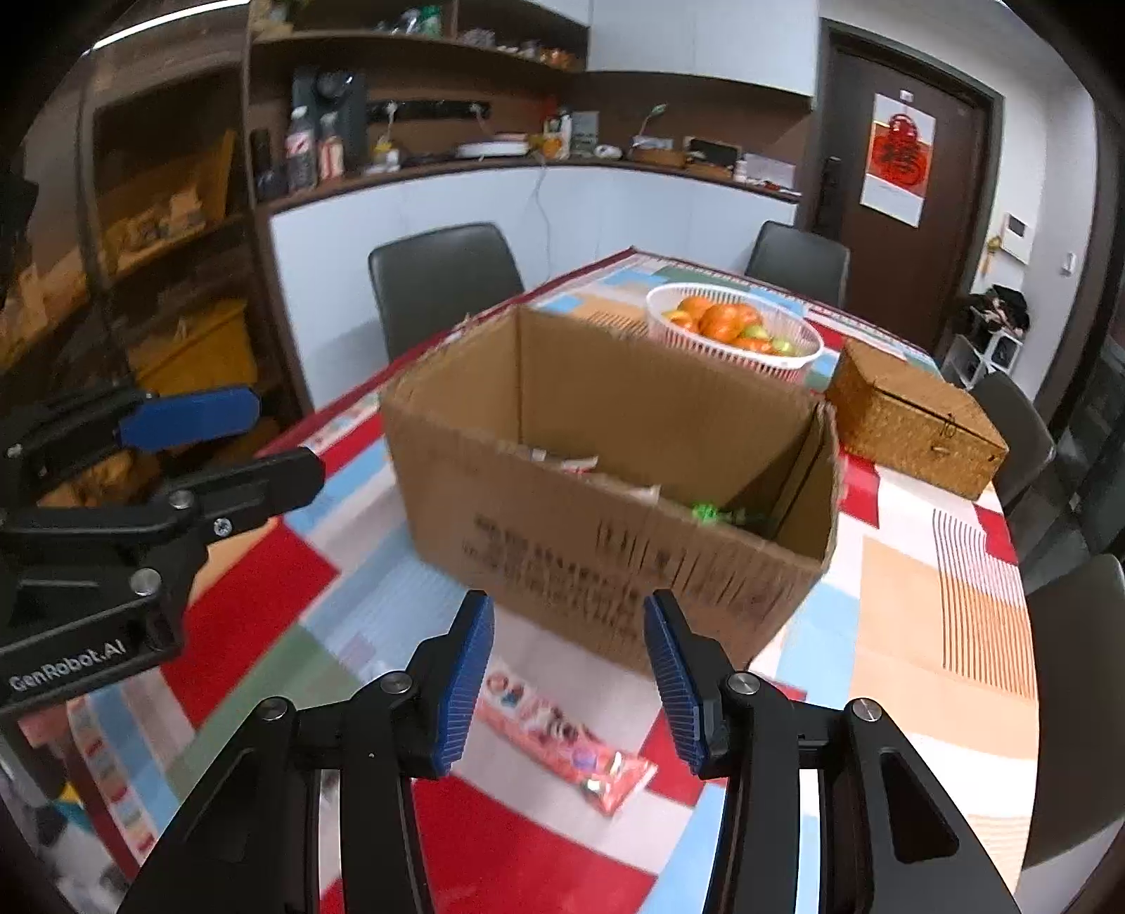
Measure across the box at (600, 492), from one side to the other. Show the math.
Physical size ≈ 19.9 cm
Edges: (550, 630), (655, 343)
Size in pixels = √((655 - 550)² + (630 - 343)²) = 306 px
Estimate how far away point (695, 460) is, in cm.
30.7
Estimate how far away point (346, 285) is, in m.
0.887
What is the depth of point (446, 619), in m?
0.283
